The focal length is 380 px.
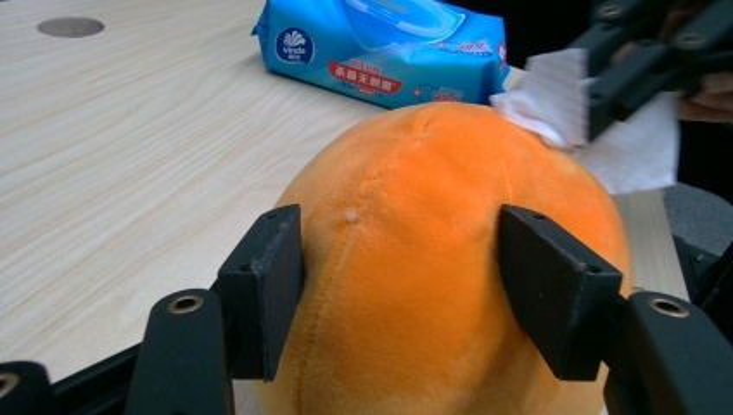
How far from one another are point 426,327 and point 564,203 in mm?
53

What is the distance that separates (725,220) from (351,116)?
1687 millimetres

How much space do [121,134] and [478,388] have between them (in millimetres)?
256

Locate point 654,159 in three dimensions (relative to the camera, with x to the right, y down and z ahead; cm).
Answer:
(12.1, -2.0, 15.6)

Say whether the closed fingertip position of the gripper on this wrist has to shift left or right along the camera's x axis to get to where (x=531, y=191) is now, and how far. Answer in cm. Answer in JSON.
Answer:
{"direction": "right", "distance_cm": 3.5}

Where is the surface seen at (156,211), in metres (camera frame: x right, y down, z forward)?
(-0.112, 0.002, 0.199)

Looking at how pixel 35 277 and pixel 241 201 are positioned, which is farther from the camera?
pixel 241 201

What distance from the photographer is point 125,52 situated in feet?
1.043

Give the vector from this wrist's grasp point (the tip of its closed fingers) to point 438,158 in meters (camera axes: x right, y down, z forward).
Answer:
(0.009, -0.020, -0.016)

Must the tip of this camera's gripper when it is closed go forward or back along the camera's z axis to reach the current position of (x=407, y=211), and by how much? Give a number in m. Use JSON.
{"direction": "back", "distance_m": 0.024}

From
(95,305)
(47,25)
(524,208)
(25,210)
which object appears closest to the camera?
(524,208)

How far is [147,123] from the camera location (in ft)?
0.827

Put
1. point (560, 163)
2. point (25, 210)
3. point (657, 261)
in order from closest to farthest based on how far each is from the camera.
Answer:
1. point (560, 163)
2. point (25, 210)
3. point (657, 261)

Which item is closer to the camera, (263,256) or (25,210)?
(263,256)

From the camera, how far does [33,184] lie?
0.655 feet

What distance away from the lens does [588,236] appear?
9.9 centimetres

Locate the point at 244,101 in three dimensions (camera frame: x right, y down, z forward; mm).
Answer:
(-95, -83, 291)

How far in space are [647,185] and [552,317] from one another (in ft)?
0.399

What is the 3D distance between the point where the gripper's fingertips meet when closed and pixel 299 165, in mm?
146

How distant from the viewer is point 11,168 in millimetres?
205

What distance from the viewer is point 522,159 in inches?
4.25

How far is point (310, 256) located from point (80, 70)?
0.306m

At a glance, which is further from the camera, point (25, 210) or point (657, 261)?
point (657, 261)

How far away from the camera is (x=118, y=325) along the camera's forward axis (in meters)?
0.153

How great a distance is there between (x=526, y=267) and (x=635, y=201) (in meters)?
0.253

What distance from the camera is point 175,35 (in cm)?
35.6

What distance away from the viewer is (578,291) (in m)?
0.069
